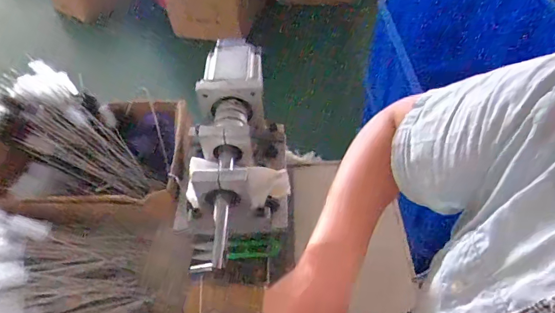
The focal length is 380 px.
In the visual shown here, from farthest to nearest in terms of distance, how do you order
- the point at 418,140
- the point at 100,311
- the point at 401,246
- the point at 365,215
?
the point at 401,246 → the point at 100,311 → the point at 365,215 → the point at 418,140

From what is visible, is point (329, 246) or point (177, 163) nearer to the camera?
point (329, 246)

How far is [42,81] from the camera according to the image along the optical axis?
0.58 m

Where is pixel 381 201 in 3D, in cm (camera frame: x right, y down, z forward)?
(10.6, 4.6, 39.0)

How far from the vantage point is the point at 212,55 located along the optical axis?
1.898ft

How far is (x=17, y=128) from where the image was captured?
0.56 metres

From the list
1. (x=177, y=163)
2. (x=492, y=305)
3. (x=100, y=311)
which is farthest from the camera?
(x=177, y=163)

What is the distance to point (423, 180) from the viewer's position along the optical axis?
34.4 centimetres

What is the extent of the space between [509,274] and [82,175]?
56.2 cm

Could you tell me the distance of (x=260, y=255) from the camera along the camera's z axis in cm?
50.1

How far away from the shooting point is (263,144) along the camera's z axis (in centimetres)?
56.9

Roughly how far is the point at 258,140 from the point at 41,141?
1.059 ft

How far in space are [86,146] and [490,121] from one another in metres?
0.54

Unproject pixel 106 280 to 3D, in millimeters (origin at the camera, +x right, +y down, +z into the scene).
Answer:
(-215, 156, 482)

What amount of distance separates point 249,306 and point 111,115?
37.0 centimetres

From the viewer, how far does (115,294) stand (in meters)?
0.47

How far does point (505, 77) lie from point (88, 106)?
56.1cm

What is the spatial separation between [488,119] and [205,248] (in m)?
0.37

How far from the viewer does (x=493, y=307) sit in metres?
0.26

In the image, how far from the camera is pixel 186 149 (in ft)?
1.91

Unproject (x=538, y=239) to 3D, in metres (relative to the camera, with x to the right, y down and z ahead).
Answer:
(0.165, 0.053, 0.242)

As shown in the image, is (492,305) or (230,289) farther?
(230,289)

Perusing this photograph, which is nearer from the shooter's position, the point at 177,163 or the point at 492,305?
the point at 492,305
